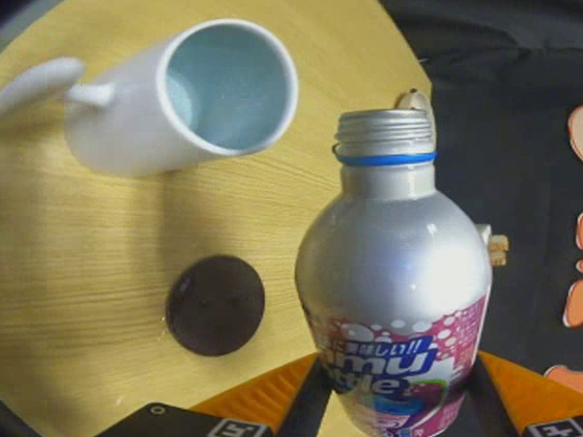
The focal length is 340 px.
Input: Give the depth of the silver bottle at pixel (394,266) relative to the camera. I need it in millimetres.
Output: 84 mm.
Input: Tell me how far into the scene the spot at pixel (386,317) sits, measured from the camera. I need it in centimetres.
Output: 8.5 cm.
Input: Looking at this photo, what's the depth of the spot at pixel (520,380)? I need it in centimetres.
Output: 8.6 cm.
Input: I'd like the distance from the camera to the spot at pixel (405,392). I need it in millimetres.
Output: 98 mm.
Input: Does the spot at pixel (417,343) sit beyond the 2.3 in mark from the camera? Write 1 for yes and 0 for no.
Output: 1
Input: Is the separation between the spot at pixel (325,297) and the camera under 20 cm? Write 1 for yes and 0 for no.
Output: 1
